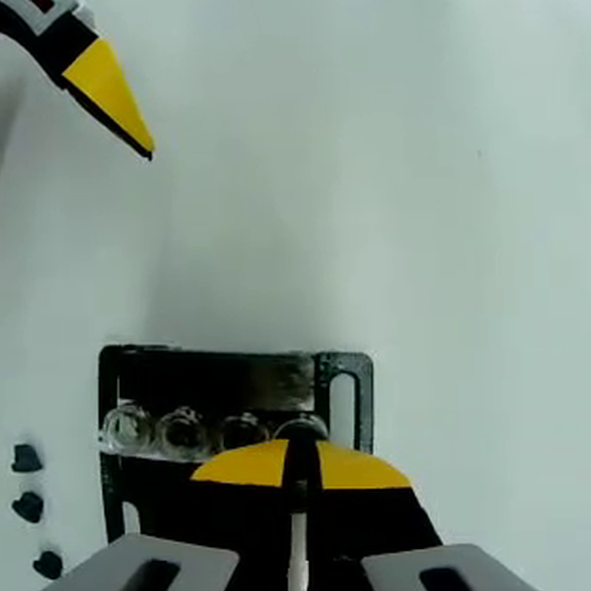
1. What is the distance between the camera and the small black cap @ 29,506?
~16.1 cm
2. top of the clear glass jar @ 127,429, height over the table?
~5.1 cm
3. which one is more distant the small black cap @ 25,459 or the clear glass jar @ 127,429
the small black cap
